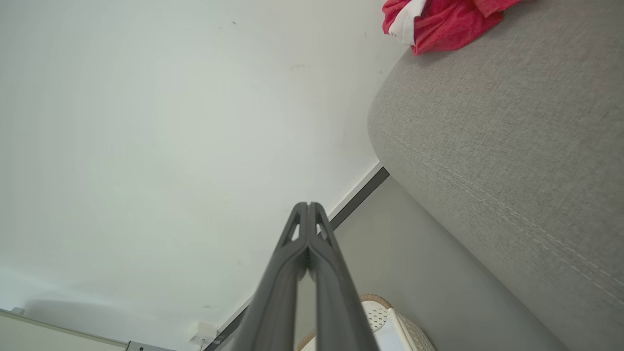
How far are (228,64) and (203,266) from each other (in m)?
0.659

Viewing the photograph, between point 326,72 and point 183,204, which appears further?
point 183,204

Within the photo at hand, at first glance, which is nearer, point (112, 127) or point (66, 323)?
point (112, 127)

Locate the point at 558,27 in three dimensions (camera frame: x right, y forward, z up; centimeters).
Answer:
(19.4, 17.1, 13.0)

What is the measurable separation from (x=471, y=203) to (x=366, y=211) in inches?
22.35

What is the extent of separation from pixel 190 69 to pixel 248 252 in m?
0.584

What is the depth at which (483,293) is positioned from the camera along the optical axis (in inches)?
16.75

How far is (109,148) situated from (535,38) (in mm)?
809

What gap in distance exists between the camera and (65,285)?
78.3cm

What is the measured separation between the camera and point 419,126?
28.2 cm

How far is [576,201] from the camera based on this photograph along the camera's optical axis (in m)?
0.140

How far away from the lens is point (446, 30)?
243mm

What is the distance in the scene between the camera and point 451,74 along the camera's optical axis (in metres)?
0.256

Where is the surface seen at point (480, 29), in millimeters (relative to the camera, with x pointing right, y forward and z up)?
(172, 231, 166)

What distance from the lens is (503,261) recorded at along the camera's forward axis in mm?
202

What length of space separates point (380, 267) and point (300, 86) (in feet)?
1.681

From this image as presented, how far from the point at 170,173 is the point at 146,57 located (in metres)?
0.282

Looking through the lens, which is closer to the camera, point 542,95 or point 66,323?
point 542,95

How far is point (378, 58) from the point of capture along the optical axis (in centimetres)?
59.7

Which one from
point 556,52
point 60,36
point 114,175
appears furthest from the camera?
point 114,175

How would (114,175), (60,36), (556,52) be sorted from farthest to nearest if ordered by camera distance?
(114,175) → (60,36) → (556,52)

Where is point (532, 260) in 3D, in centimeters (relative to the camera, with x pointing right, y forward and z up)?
(16.4, 16.9, -4.9)

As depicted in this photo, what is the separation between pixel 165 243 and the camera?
76.9cm
